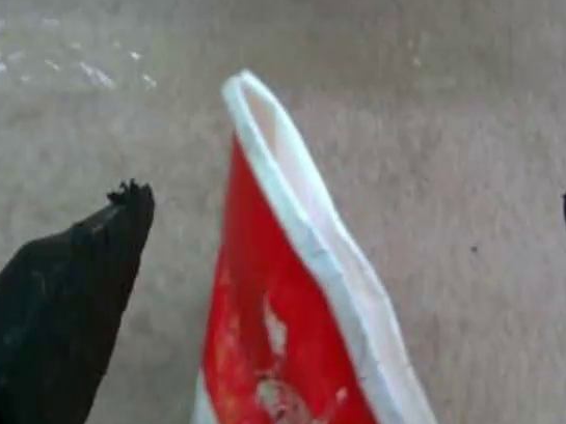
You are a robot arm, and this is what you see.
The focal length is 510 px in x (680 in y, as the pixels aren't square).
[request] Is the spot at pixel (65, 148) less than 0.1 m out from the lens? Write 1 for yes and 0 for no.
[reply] 0
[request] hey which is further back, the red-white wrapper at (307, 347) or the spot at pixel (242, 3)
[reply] The spot at pixel (242, 3).
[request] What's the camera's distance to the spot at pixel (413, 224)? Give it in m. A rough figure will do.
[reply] 0.27 m.
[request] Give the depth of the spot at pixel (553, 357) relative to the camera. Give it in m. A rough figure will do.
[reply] 0.24 m.
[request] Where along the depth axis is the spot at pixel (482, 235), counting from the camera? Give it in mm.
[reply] 271 mm.
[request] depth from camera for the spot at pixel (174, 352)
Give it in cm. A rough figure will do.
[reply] 21 cm.
